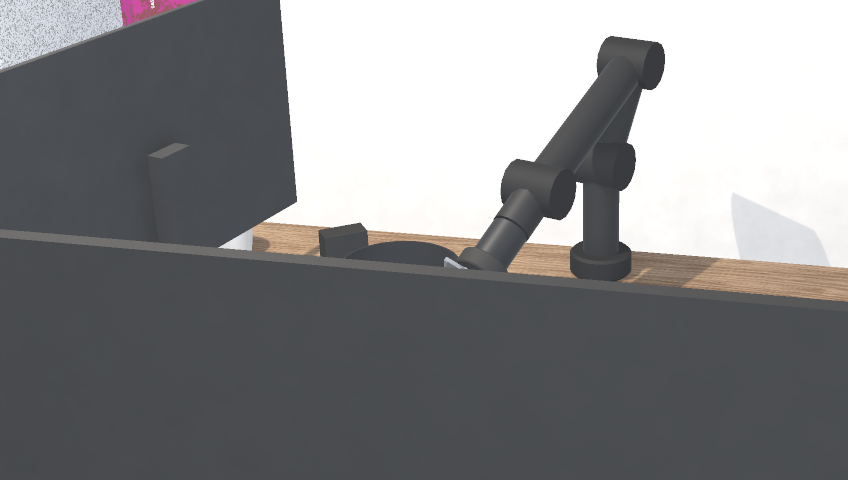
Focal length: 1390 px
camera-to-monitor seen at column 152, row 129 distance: 1.80 metres.
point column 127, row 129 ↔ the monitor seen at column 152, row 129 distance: 0.05 metres.
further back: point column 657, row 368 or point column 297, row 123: Point column 297, row 123.
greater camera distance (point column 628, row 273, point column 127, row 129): Point column 628, row 273.
